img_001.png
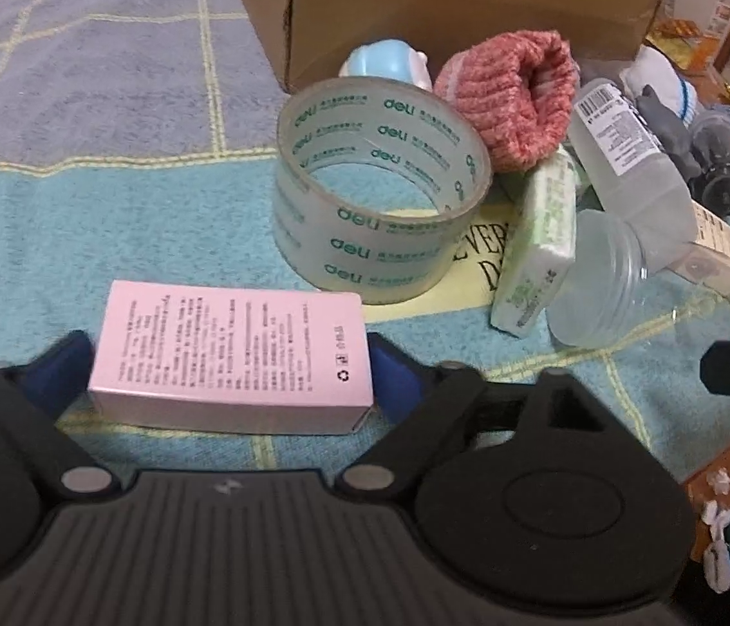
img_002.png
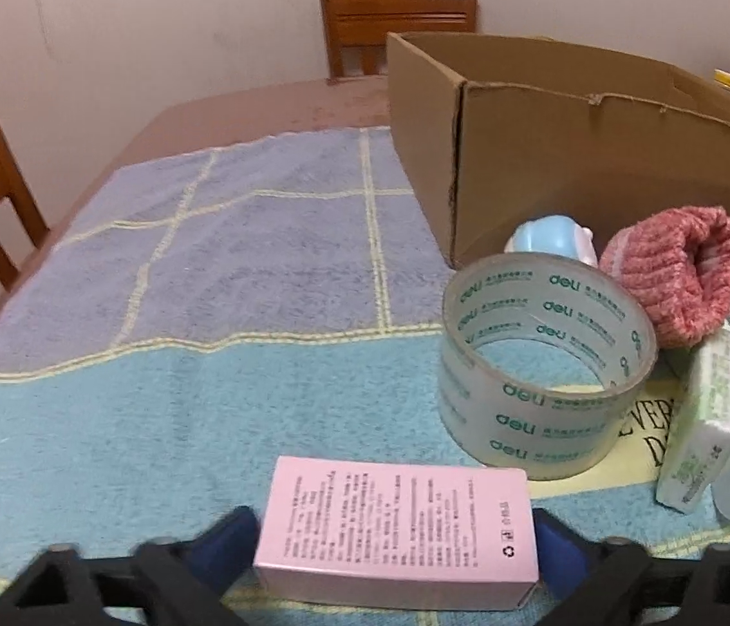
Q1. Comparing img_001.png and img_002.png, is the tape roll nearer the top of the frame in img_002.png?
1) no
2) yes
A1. 1) no

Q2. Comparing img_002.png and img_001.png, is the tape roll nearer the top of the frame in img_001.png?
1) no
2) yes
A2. 2) yes

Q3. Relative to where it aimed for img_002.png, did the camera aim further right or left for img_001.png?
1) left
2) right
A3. 2) right

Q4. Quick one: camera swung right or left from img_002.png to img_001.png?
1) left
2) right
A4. 2) right

